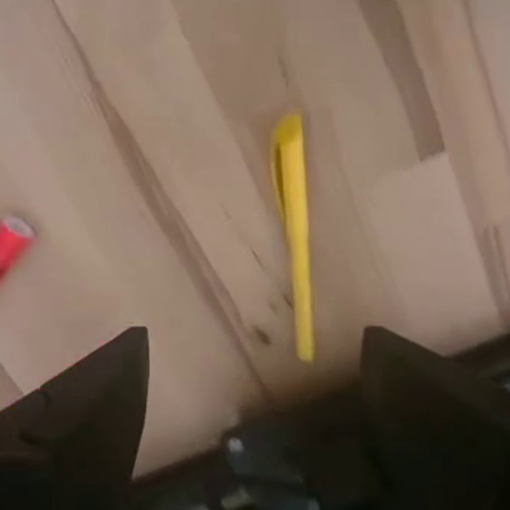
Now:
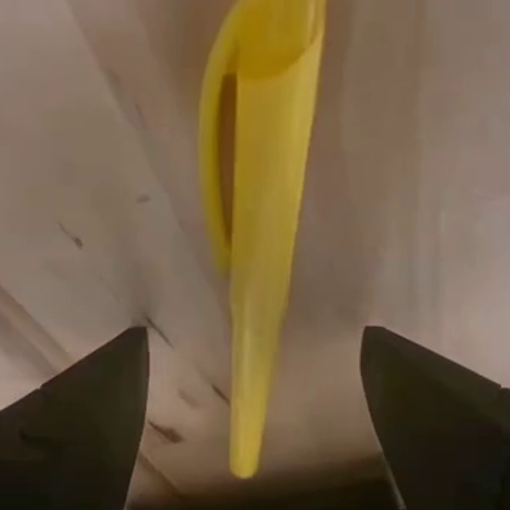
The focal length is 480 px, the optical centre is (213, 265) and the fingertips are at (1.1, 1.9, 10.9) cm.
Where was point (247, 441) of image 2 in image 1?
[305, 340]
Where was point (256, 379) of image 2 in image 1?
[303, 293]
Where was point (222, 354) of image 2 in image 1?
[289, 274]
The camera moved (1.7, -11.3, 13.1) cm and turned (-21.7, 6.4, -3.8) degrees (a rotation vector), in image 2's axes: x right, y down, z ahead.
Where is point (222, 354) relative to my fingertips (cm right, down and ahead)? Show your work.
Same point in image 1: (289, 274)
Lens distortion: small
With the camera's turn undone = (289, 274) rotated by (21.7, -6.4, 3.8) degrees = (243, 89)
Parallax in y = 89 - 354 = -265 px
Pixels from centre = 89 - 265 = -176 px
Depth = (focal length * move down - pixels from centre * move ahead) / parallax = (480 * (-11.3) - (-176) * 13.1) / (-265) = (-5424 - (-2305.6)) / (-265) = -3118.4 / (-265) = 11.8 cm
Right of the camera = (x - centre x) * depth / focal length = (222 - 213) * 11.8 / 480 = 0.2 cm
Down from the camera = (y - centre y) * depth / focal length = (354 - 265) * 11.8 / 480 = 2.2 cm
From the fingertips = (right, down, depth) - fingertips = (0.2, 2.2, 11.8) - (1.1, 1.9, 10.9) = (-0.9, 0.3, 0.9) cm
Between the fingers? maybe
